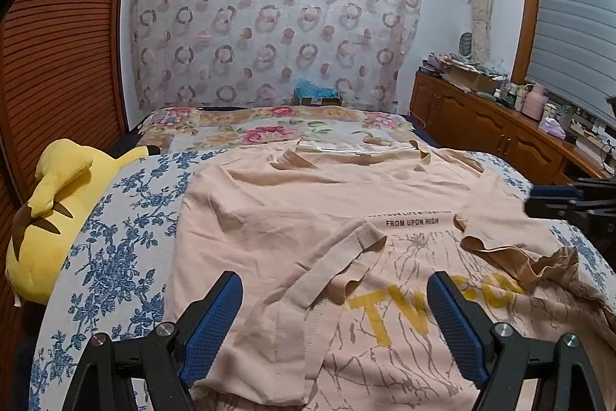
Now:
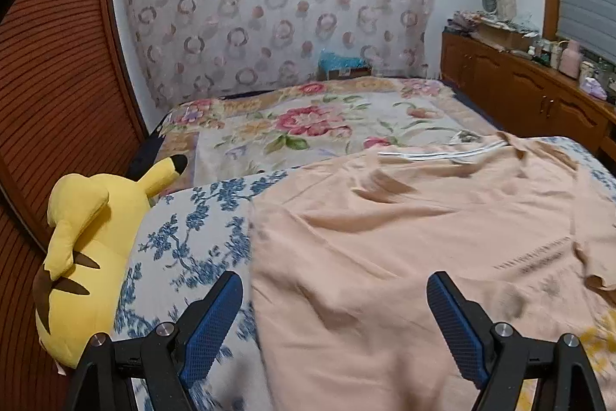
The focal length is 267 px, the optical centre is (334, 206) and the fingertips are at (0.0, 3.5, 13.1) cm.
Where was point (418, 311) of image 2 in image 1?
[284, 224]
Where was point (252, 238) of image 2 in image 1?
[191, 178]
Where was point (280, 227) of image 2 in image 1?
[211, 173]
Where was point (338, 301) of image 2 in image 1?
[233, 210]
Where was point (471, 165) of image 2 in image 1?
[372, 157]
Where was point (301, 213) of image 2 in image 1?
[228, 168]
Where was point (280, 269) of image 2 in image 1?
[202, 191]
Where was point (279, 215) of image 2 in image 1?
[212, 167]
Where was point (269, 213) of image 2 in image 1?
[207, 166]
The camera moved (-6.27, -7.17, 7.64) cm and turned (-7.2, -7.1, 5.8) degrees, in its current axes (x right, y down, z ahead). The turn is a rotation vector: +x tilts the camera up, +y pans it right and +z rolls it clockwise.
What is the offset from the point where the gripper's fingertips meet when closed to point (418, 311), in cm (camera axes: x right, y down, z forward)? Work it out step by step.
In image 1: (284, 224)
Lens distortion: large, but it has little effect on this depth
Corrected for the turn = (284, 224) rotated by (7.2, 7.1, -5.8) degrees = (318, 194)
Parallax in y = 194 − 311 = -117 px
Pixels from centre = 194 − 206 = -12 px
Depth = (focal length × move down − pixels from centre × move ahead) ÷ parallax = (267 × (-7.17) − (-12) × 7.64) ÷ (-117) = (-1914.39 − (-91.68)) ÷ (-117) = -1822.71 ÷ (-117) = 15.6 cm
Right of the camera ≈ 5.4 cm
Down from the camera ≈ 6.7 cm
Offset = (right, down, depth) − fingertips = (5.4, 6.7, 15.6) − (0.0, 3.5, 13.1) = (5.4, 3.2, 2.5) cm
If I closed now, would that point be between the fingertips? no
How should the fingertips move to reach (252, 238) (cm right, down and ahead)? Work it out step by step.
In image 1: (191, 178)
Lens distortion: large, but it has little effect on this depth
Corrected for the turn = (191, 178) rotated by (7.2, 7.1, -5.8) degrees = (225, 159)
Parallax in y = 159 − 238 = -79 px
Pixels from centre = 159 − 206 = -47 px
Depth = (focal length × move down − pixels from centre × move ahead) ÷ parallax = (267 × (-7.17) − (-47) × 7.64) ÷ (-79) = (-1914.39 − (-359.08)) ÷ (-79) = -1555.31 ÷ (-79) = 19.7 cm
Right of the camera ≈ -6.3 cm
Down from the camera ≈ 2.4 cm
Offset = (right, down, depth) − fingertips = (-6.3, 2.4, 19.7) − (0.0, 3.5, 13.1) = (-6.3, -1.1, 6.6) cm
If I closed now, would that point be between the fingertips? no
